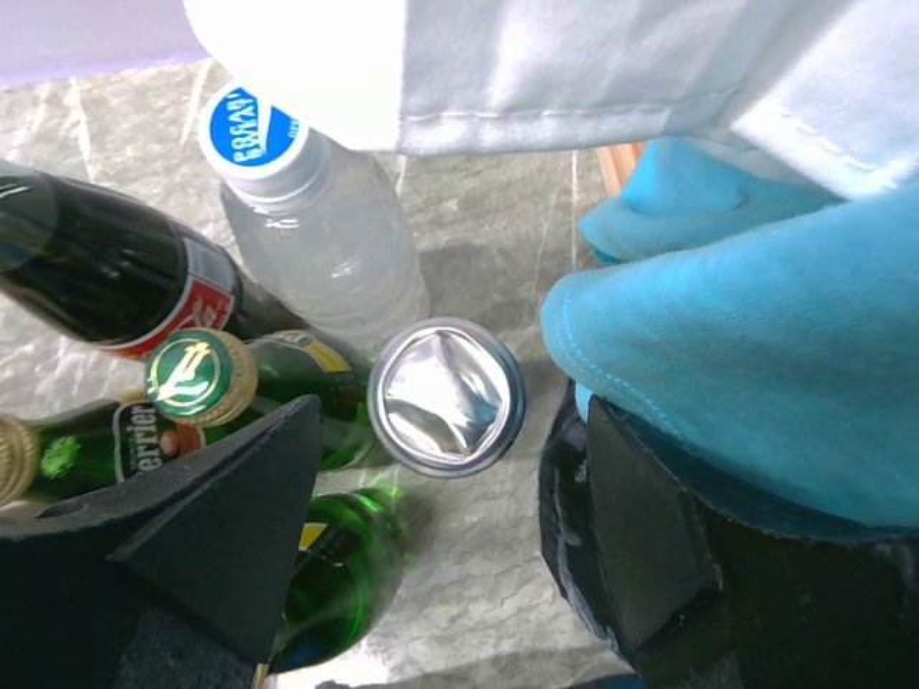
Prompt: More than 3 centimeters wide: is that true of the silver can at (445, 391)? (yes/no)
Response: Yes.

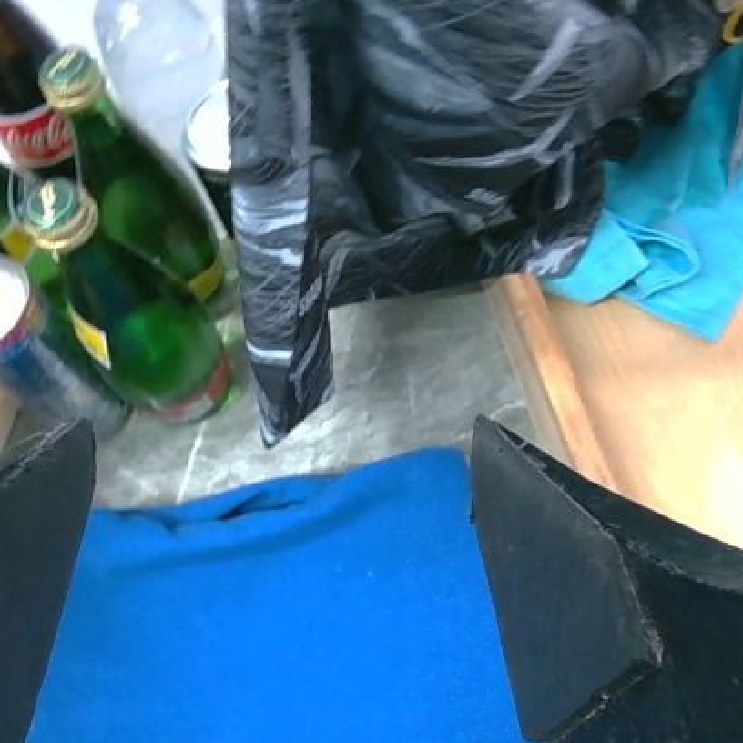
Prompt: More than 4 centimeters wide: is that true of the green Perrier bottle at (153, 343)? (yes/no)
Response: Yes.

